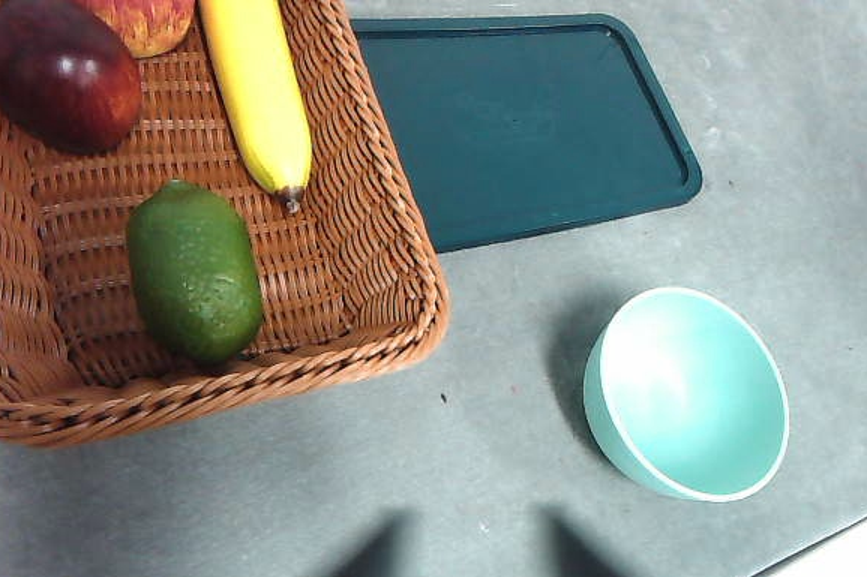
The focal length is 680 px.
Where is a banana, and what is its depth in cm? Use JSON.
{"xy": [258, 90], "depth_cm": 34.2}
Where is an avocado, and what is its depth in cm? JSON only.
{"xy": [195, 270], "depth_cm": 28.4}
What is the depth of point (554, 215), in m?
0.44
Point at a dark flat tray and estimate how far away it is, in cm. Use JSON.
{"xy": [516, 128], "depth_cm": 45.2}
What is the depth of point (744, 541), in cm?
40.9
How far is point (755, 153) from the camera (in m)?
0.54
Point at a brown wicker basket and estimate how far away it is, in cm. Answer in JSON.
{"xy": [390, 225], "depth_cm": 33.1}
